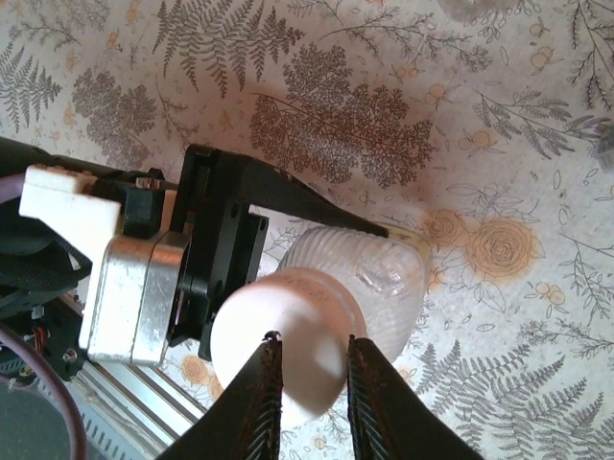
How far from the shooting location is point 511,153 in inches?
10.00

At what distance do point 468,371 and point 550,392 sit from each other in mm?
52

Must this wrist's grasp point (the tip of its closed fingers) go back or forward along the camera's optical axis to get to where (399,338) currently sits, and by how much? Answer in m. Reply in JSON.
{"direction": "forward", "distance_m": 0.059}

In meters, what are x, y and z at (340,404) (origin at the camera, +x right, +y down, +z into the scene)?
(0.026, 0.142, 0.308)

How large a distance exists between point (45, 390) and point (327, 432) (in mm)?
347

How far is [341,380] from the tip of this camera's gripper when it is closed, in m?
0.008

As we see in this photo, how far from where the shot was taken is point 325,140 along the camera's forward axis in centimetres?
30.2

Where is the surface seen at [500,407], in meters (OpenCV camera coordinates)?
(0.137, 0.124, 0.264)

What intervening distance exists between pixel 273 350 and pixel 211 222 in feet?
0.336

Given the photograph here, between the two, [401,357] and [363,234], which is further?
[401,357]

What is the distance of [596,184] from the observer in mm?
238

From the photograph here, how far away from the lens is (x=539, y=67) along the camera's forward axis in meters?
0.246

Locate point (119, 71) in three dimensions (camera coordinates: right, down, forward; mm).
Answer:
(-193, -166, 377)

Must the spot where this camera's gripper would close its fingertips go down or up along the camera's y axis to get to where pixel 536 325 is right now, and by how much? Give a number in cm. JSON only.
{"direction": "down", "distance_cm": 3.1}

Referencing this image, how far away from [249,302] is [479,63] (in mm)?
250

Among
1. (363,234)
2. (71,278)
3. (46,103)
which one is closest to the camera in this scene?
(363,234)

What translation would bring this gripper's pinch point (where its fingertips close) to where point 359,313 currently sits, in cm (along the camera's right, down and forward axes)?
(1.3, -0.8, 1.4)

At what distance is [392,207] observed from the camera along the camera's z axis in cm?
28.5

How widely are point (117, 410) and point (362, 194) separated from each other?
1.127 feet

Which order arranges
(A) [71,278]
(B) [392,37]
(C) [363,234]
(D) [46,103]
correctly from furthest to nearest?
(D) [46,103] → (B) [392,37] → (A) [71,278] → (C) [363,234]

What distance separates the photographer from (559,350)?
24.9 centimetres

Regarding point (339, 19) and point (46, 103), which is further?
point (46, 103)

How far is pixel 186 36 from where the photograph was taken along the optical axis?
346 millimetres

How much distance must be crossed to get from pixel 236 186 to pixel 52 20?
0.404 metres

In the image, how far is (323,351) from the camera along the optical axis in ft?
0.309

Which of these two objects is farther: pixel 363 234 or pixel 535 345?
pixel 535 345

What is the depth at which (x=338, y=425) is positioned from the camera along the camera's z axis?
1.016ft
